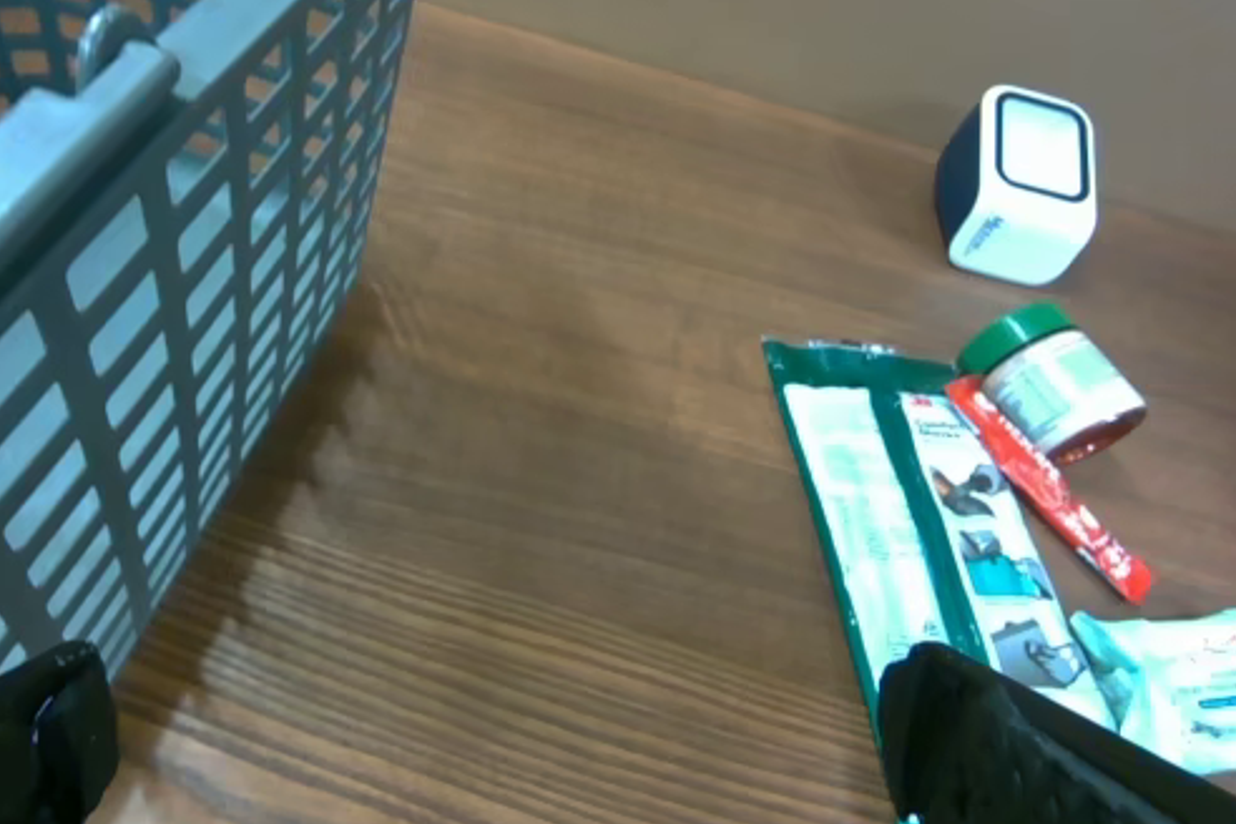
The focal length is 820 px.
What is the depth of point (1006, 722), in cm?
7.6
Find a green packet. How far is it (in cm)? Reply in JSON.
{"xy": [940, 579], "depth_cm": 42.4}
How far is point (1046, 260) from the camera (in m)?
0.587
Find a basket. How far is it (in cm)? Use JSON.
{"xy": [46, 131], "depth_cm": 13.7}
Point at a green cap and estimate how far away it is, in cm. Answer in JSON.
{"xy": [1036, 320], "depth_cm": 49.6}
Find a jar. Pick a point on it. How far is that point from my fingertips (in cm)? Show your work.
Where the fingertips would meet: at (502, 685), depth ≈ 9.5 cm
Jar: at (1056, 385), depth ≈ 47.0 cm
Ahead = object depth − fingertip depth = 47.0 − 9.5 = 37.5 cm
Right of the fingertips ≈ 31.8 cm
Down from the fingertips ≈ -4.0 cm
Total distance = √(ahead² + right² + down²) = √(37.5² + 31.8² + (-4.0)²) = 49.3 cm
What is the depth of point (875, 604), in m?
0.413
